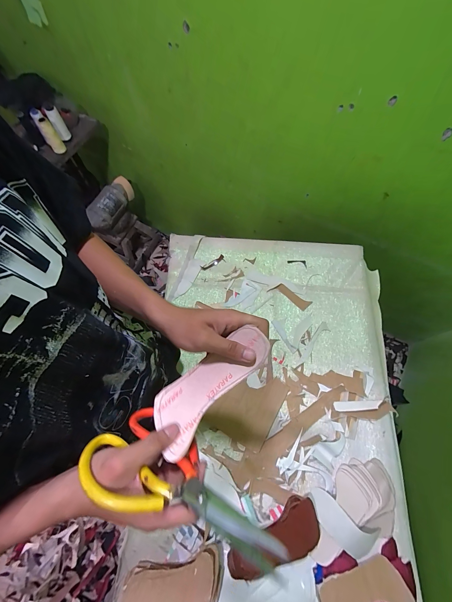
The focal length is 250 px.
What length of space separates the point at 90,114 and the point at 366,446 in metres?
1.515

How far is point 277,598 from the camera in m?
0.467

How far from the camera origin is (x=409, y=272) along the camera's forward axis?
1010 millimetres

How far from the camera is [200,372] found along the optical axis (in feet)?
0.989

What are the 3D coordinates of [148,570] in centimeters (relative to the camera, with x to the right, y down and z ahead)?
(-14.9, 52.0, 48.0)

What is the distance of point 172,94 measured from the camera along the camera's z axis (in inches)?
33.07

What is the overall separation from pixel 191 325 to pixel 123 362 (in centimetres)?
11.8

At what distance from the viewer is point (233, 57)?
645mm

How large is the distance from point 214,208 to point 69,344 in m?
1.128

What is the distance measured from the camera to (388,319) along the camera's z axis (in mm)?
1358

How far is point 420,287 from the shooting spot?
41.28 inches

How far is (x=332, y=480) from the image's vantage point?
563 millimetres

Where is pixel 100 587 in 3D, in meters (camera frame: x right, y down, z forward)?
(-0.524, 1.193, 1.036)

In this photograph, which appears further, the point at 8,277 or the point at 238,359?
the point at 238,359

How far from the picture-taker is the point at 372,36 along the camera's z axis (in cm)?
46.1

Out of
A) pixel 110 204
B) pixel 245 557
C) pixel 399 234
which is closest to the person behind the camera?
pixel 245 557

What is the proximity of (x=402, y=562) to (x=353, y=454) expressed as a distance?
19.8cm

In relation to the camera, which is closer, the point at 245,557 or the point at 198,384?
the point at 198,384

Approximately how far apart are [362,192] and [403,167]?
127 mm

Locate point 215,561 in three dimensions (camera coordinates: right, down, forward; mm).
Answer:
(-19, 503, 481)

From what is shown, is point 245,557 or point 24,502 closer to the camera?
point 24,502

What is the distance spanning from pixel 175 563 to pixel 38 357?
1.836 feet

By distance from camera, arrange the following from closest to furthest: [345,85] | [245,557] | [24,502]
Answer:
[24,502]
[245,557]
[345,85]
